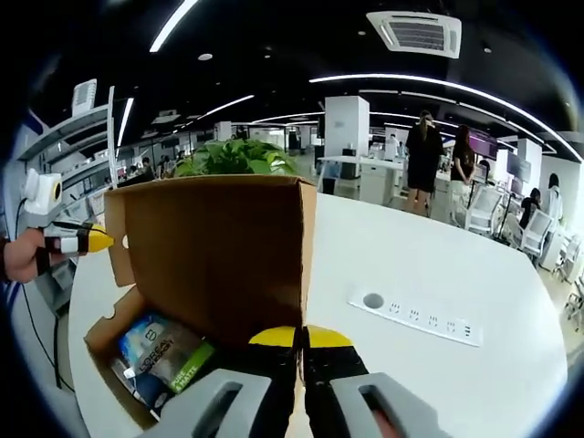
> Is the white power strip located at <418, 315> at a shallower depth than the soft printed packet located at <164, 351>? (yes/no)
No
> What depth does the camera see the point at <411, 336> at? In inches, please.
Looks like 9.8 in.
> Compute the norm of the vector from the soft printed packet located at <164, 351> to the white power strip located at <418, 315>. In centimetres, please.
approx 40.4 cm
